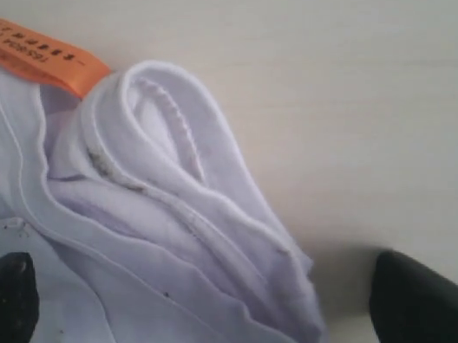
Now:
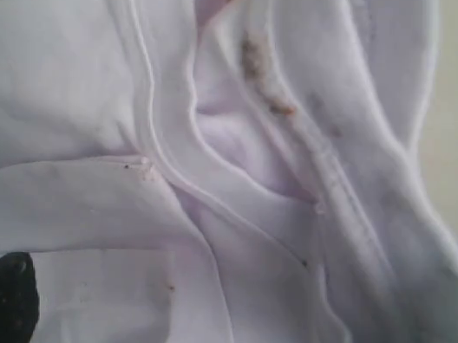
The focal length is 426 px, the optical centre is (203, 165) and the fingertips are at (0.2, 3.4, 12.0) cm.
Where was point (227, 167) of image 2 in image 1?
[79, 218]
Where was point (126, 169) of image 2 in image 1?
[5, 229]
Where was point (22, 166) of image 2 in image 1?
out of view
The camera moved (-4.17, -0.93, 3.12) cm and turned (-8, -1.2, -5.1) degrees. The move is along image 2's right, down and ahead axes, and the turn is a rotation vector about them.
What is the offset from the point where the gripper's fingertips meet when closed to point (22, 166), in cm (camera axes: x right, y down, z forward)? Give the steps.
Same point in image 1: out of view, so can't triangulate
Depth ≈ 15.0 cm
Right of the camera = (x - centre x) * depth / focal length = (22 - 203) * 15.0 / 426 = -6.4 cm
Down from the camera = (y - centre y) * depth / focal length = (166 - 165) * 15.0 / 426 = 0.0 cm
Offset = (right, down, depth) - fingertips = (-6.4, 0.0, 15.0) - (0.2, 3.4, 12.0) = (-6.6, -3.4, 3.0) cm
Between the fingers? no
